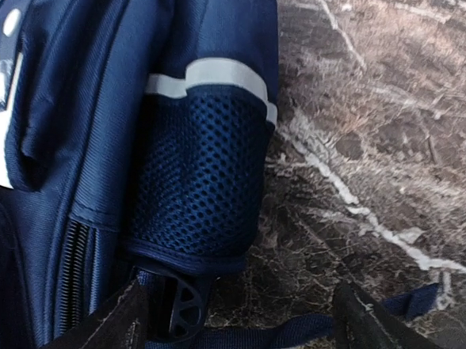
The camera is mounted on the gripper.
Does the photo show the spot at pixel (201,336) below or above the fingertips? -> below
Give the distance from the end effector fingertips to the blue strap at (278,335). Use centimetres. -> 4.4 cm
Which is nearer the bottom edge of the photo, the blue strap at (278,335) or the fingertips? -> the blue strap at (278,335)
